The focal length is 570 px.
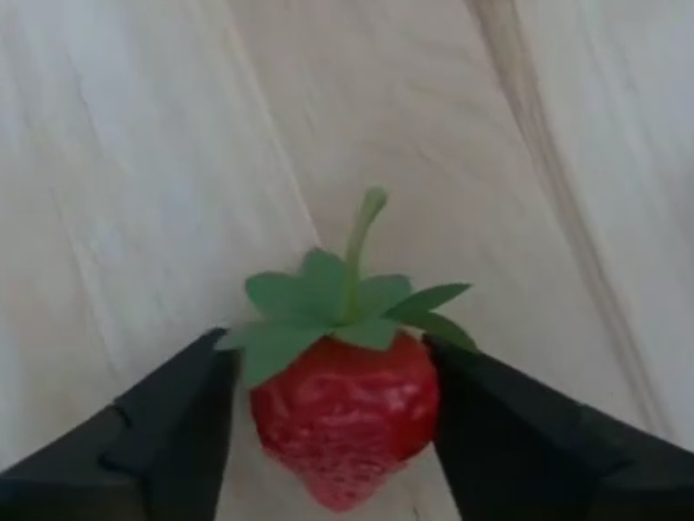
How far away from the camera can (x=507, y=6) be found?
4.65 inches

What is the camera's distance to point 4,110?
101 millimetres

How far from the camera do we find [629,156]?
120mm

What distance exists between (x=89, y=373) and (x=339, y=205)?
2.21 inches

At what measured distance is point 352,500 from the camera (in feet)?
0.328

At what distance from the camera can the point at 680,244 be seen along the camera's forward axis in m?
0.120

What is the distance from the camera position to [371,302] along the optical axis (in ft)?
0.332

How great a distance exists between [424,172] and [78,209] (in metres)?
0.066

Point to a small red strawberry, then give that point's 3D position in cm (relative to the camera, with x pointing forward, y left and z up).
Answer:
(347,417), at (8.7, 0.0, -2.4)

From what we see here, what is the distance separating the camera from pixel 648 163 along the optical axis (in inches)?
4.73

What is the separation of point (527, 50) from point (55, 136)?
3.68 inches

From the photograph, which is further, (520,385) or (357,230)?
(357,230)

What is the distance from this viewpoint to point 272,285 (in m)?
0.102

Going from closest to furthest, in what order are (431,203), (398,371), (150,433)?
(150,433) → (398,371) → (431,203)

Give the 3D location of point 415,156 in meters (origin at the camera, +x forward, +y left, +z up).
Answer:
(0.113, -0.013, 0.020)

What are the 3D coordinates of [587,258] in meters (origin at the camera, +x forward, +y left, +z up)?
(0.117, -0.046, 0.000)

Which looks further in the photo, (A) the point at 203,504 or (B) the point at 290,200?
(B) the point at 290,200

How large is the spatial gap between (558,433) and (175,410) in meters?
0.046
